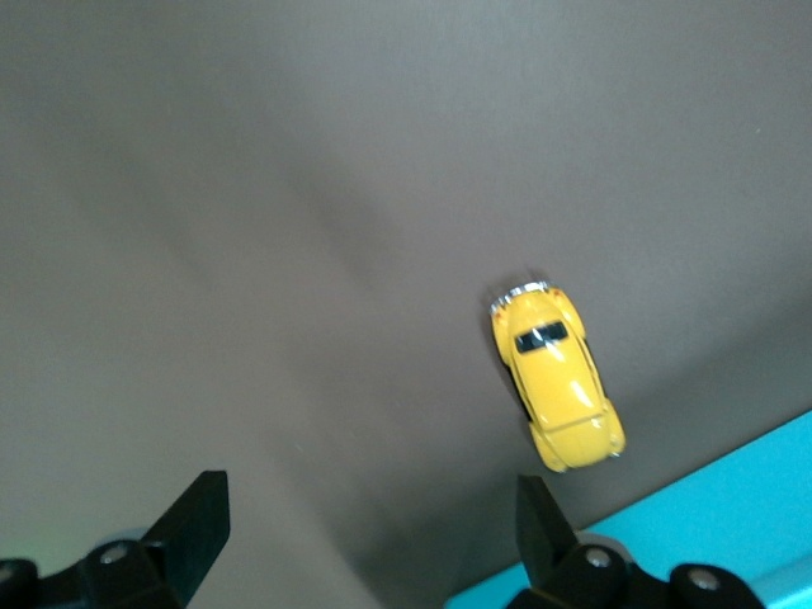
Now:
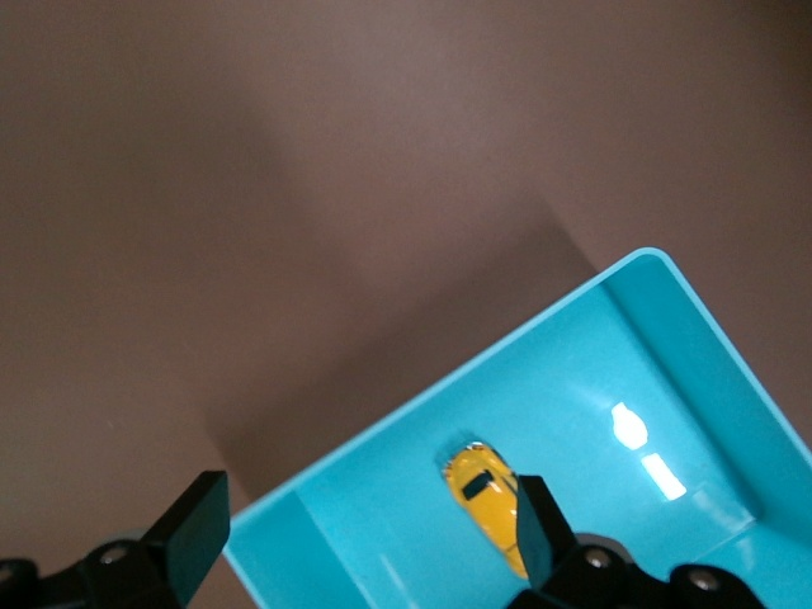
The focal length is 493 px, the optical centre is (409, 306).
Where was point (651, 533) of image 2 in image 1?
out of view
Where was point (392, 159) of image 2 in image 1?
[596, 200]
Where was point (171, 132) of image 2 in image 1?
[255, 160]
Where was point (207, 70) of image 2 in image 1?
[302, 60]
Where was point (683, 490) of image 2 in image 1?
out of view
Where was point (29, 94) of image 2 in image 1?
[36, 104]
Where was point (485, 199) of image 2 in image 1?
[735, 261]
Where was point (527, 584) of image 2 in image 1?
on the gripper
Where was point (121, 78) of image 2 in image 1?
[169, 75]
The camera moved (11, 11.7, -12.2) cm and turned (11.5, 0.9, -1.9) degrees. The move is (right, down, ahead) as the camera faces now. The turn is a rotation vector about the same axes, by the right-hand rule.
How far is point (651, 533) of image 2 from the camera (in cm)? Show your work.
Same point in image 1: out of view, so can't triangulate
Estimated depth ≈ 36.8 cm
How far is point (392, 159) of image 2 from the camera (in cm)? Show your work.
Same point in image 1: (596, 200)
Lens distortion: small
With the camera's turn undone = (596, 200) rotated by (-11.5, -0.9, 1.9) degrees = (585, 307)
Disparity in x = 585 - 392 = 193 px
Pixels from centre = 585 - 409 = 176 px
Depth = (focal length × move right - pixels from centre × move ahead) / disparity = (493 × 11 - 176 × (-12.2)) / 193 = (5423 - (-2147.2)) / 193 = 7570.2 / 193 = 39.2 cm
